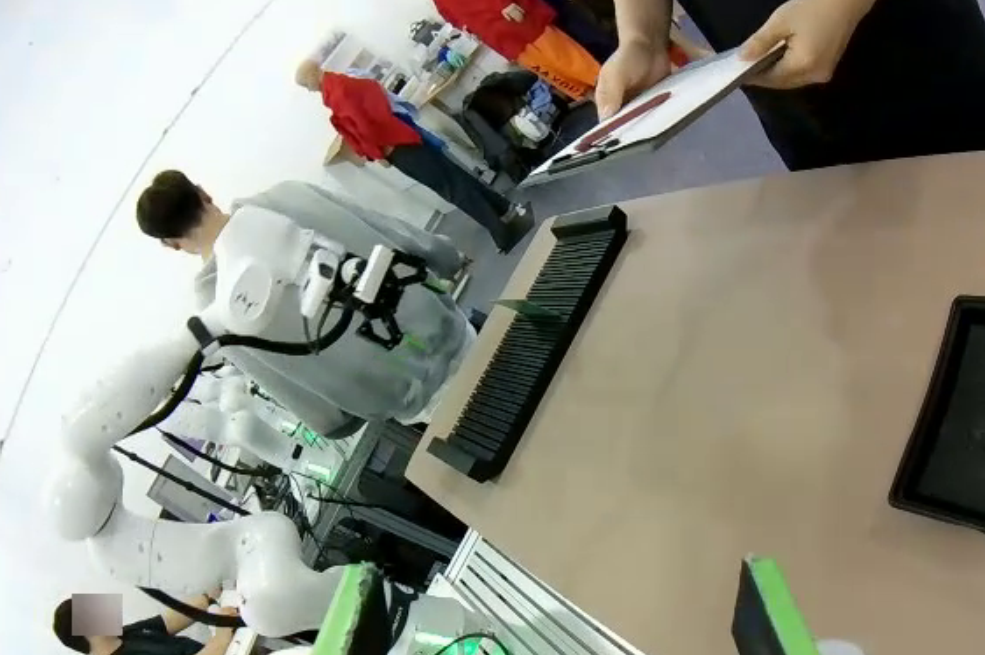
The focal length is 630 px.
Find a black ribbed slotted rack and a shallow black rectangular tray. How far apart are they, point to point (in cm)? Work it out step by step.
Black ribbed slotted rack: at (505, 400), depth ≈ 97.6 cm
Shallow black rectangular tray: at (984, 463), depth ≈ 39.2 cm
Difference across the image ≈ 39.1 cm
Depth difference = 97.6 - 39.2 = 58.4 cm
Distance = √(difference across the image² + depth difference²) = √(39.1² + 58.4²) = 70.3 cm
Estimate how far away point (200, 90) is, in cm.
403.2
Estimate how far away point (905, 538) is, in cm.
42.9
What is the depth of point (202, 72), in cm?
400.7
